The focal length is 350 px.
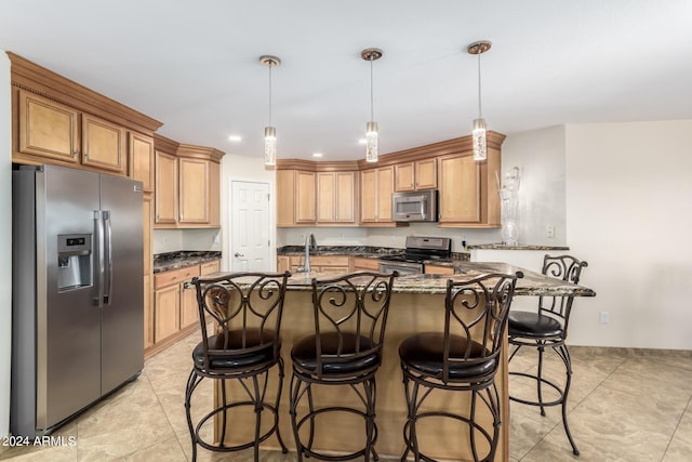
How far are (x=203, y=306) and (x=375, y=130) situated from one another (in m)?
1.30

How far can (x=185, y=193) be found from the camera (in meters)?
4.40

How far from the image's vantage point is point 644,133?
11.3 feet

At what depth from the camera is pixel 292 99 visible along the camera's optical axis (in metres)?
2.87

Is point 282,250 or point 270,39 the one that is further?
point 282,250

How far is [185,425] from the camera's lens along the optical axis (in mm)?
2336

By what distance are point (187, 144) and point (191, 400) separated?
3067 millimetres

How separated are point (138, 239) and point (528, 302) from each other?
12.3ft

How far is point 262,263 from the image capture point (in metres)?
5.29

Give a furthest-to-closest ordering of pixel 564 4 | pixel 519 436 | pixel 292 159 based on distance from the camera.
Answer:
pixel 292 159
pixel 519 436
pixel 564 4

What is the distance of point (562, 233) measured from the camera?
3574 mm

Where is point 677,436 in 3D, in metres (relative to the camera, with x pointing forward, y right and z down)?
(2.19, 2.07, 1.29)

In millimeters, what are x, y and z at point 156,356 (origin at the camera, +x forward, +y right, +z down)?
(3529, -1916, 1266)

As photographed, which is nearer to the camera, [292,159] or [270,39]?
[270,39]

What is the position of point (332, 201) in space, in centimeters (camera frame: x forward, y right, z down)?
(551, -21, -46)

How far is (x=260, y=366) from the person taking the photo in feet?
5.72

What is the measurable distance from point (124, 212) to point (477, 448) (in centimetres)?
294

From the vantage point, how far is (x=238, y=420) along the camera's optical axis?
2109mm

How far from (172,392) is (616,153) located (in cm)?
466

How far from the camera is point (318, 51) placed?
2.09 meters

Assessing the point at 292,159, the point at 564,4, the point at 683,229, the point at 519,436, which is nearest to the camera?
the point at 564,4

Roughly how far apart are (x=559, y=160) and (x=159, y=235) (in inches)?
185
